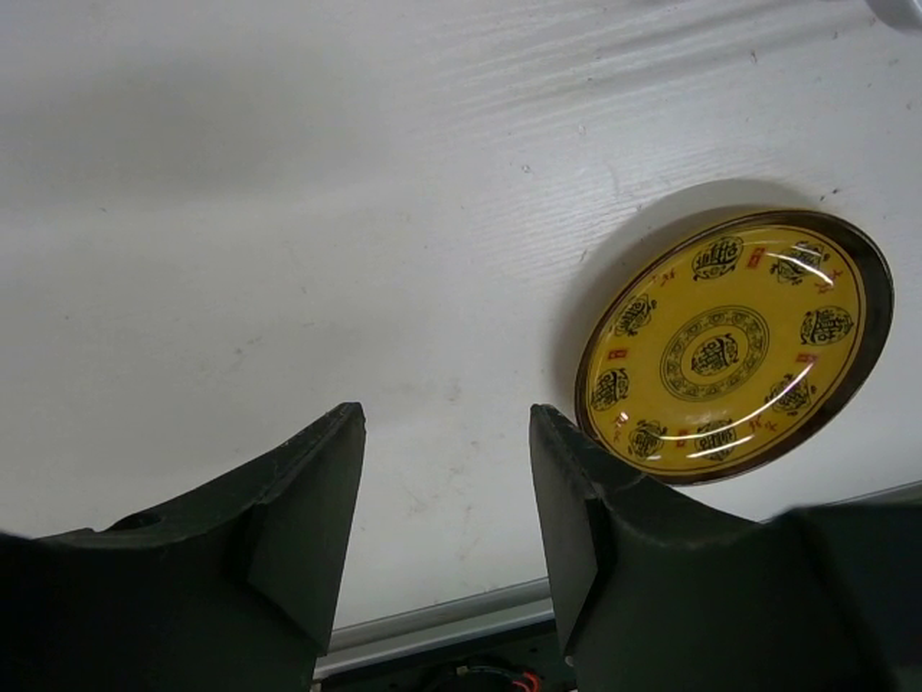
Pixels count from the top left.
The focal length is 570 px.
How much does the wrist need to advance for the fingertips to be even with the mustard-yellow plate at [746, 335]? [centimeters] Number only.
9.3
Q: lateral offset of the mustard-yellow plate at [746, 335] from the end effector's fingertips. [centimeters]
14.0 right
